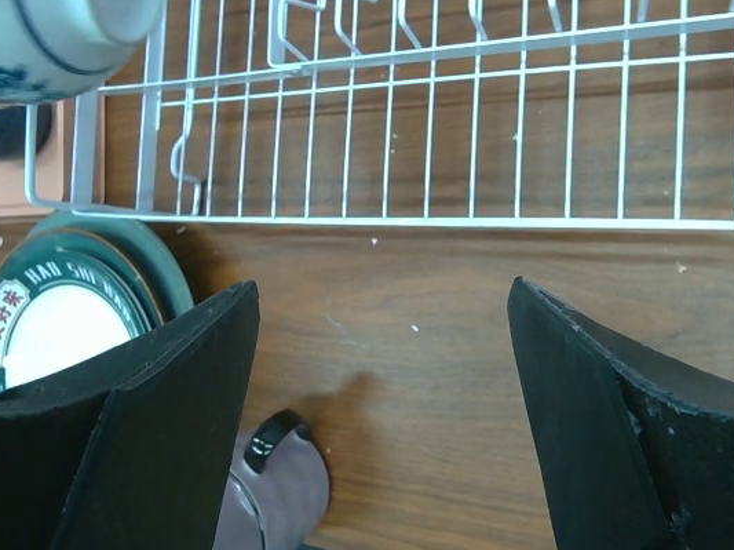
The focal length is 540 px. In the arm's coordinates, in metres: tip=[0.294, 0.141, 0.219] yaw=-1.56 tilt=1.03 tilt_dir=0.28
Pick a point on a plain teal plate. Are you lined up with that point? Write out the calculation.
Plain teal plate: pixel (167, 270)
Going straight down, the gripper lands at: (517, 286)
Offset right in the image ≈ -0.245 m
Offset up in the image ≈ 0.010 m
Image right, in the arm's axes = (cos(yaw), sin(yaw)) = (cos(-1.56), sin(-1.56)) = (0.011, -1.000)
Image up, in the arm's axes = (-sin(yaw), cos(yaw)) = (1.000, 0.011)
Move = offset right × image right + offset up × image up = -0.245 × (0.011, -1.000) + 0.010 × (1.000, 0.011) = (0.007, 0.245) m
Target = tip + move = (0.294, 0.141) + (0.007, 0.245) = (0.301, 0.386) m
Distance to move = √(0.007² + 0.245²) = 0.245 m
Lined up (within 0.02 m)? 0.245 ≥ 0.02, so no
